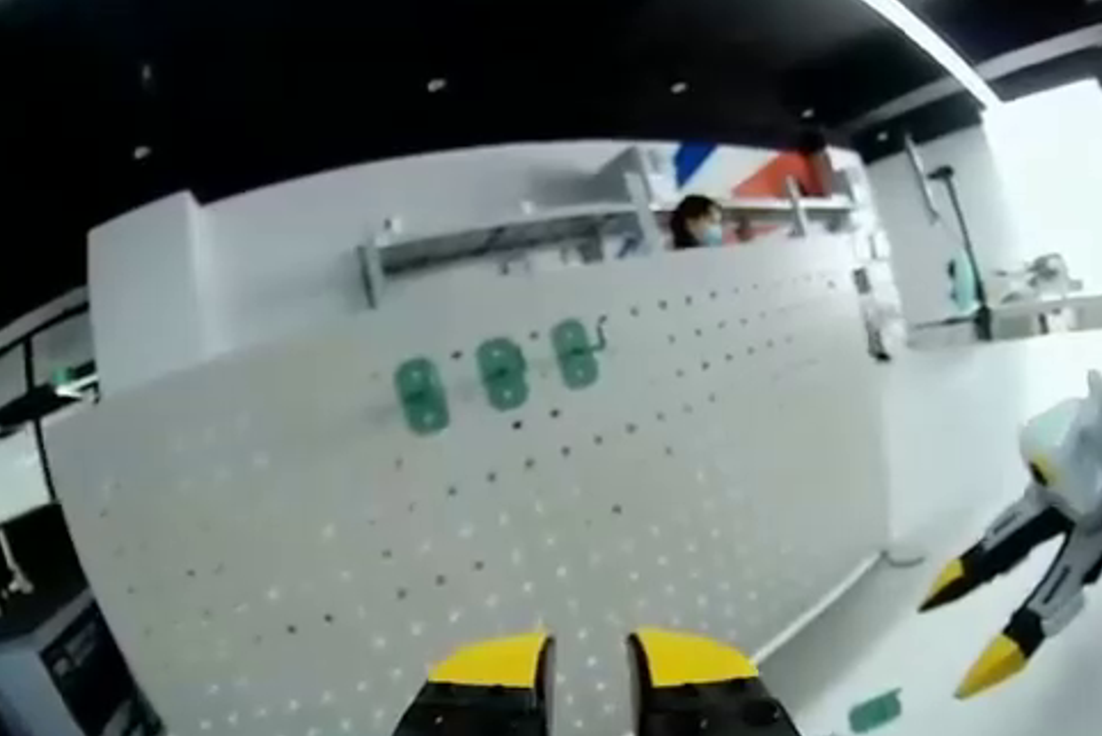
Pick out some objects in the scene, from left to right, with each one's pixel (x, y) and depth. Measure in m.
green plastic part: [422, 397]; 0.277 m
green plastic part: [502, 365]; 0.298 m
green plastic part: [576, 349]; 0.319 m
metal shelf: [589, 225]; 2.839 m
green plastic part: [883, 709]; 0.261 m

